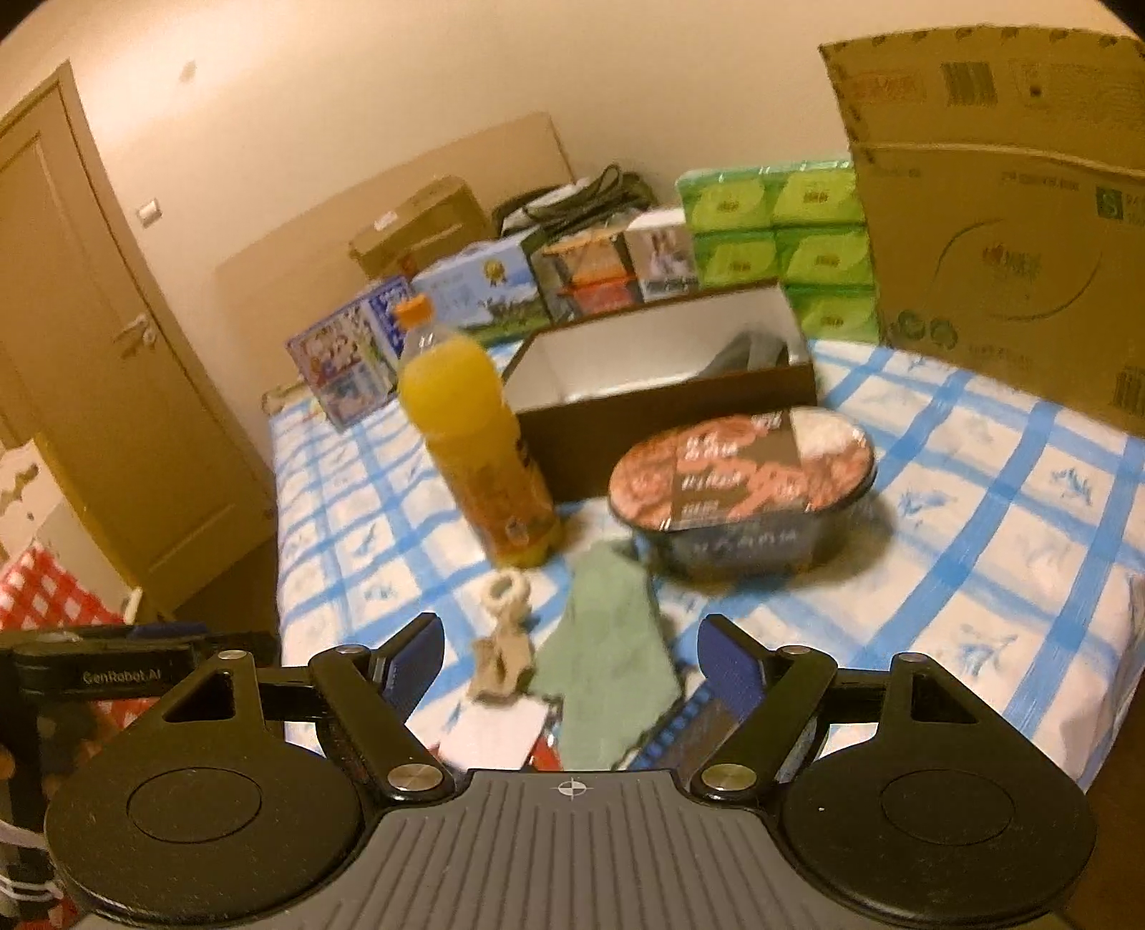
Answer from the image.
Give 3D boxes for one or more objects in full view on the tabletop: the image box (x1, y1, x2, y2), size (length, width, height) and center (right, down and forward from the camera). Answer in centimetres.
green cloth: [529, 542, 681, 770]; [13.7, 11.0, 6.6]; [2.1, 13.8, 36.0] cm
oval food container: [609, 407, 875, 578]; [20.6, 12.1, 8.5]; [14.3, 3.1, 42.1] cm
beige toy: [468, 569, 533, 700]; [14.4, 5.2, 3.9]; [-6.0, 13.6, 44.0] cm

